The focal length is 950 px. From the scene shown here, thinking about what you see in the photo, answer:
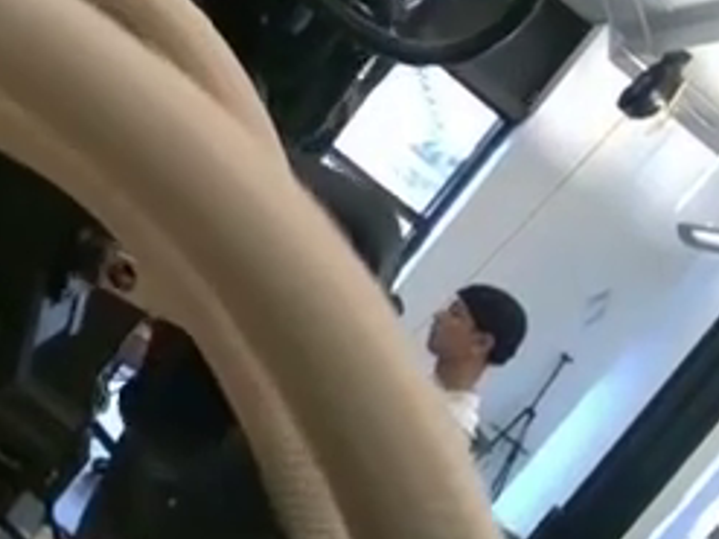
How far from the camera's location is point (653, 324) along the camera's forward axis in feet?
15.929

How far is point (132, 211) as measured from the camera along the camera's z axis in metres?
0.061

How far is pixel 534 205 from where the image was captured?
487.6 cm

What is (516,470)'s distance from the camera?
4.738 m

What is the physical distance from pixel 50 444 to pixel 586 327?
14.699 feet

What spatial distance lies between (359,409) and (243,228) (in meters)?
0.013

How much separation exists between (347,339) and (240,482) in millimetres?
31

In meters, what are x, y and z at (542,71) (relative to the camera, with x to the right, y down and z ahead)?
(0.891, -0.984, 4.942)

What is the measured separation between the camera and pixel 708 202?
4891 mm

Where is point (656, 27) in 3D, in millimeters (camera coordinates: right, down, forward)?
(1344, -1110, 4641)

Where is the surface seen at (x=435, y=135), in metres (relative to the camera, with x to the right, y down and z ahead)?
(0.363, -0.676, 4.936)

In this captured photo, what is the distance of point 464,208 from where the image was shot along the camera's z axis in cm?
486.8

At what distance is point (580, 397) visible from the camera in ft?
15.699

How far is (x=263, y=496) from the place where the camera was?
0.081m

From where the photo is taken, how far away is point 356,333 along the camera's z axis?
6.0cm
